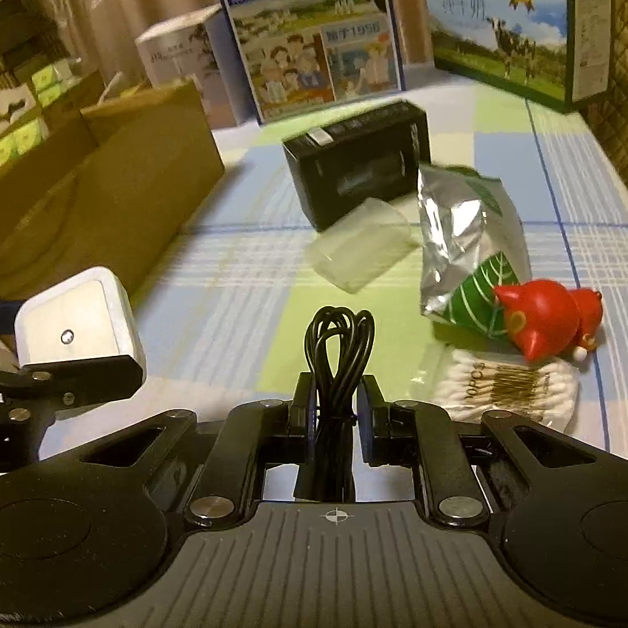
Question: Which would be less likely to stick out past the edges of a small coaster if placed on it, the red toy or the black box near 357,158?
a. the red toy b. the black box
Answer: a

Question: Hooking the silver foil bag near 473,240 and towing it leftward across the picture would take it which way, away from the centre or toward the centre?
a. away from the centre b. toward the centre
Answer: b

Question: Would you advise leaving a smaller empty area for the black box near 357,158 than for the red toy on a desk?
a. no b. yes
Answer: a

